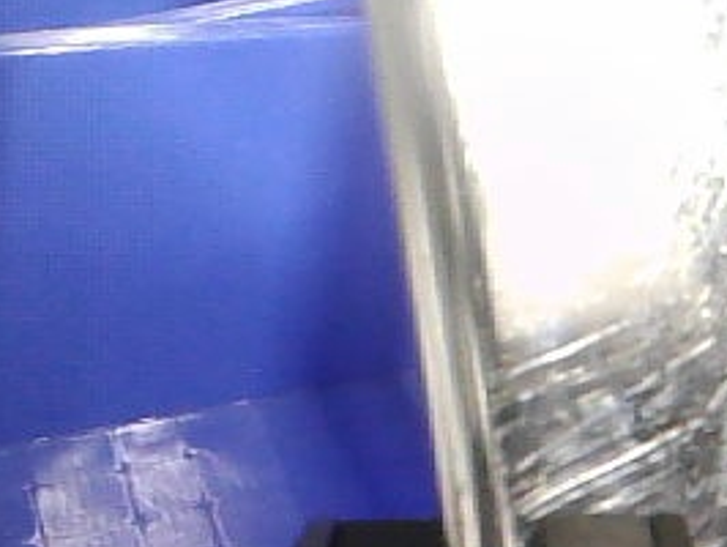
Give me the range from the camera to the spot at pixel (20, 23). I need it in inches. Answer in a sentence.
The depth of the spot at pixel (20, 23) is 30.5 in.
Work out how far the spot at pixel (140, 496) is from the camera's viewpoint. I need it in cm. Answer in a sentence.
The spot at pixel (140, 496) appears at a camera distance of 53.7 cm.
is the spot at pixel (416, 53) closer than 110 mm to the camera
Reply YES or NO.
NO
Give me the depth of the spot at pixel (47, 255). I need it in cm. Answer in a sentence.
Seen from the camera, the spot at pixel (47, 255) lies at a depth of 52.2 cm.
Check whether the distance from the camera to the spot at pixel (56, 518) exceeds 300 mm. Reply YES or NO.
YES
